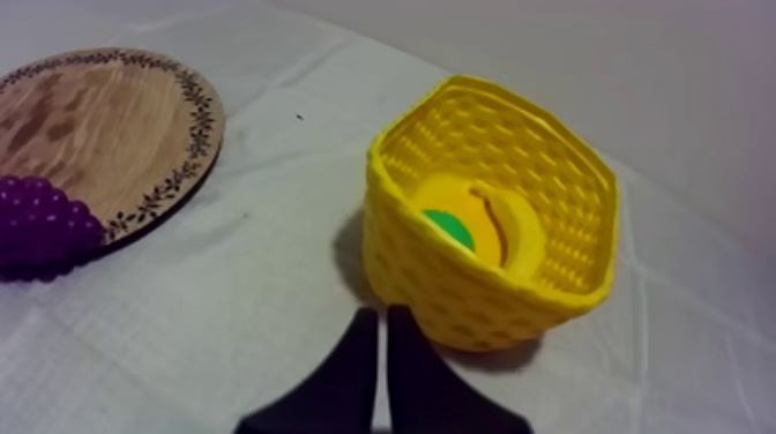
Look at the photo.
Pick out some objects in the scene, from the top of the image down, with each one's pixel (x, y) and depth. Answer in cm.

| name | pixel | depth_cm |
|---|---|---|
| yellow basket | [475, 128] | 40.4 |
| round wooden board | [127, 134] | 34.5 |
| green toy | [450, 224] | 38.8 |
| purple toy grapes | [39, 225] | 21.3 |
| yellow toy banana | [523, 237] | 37.5 |

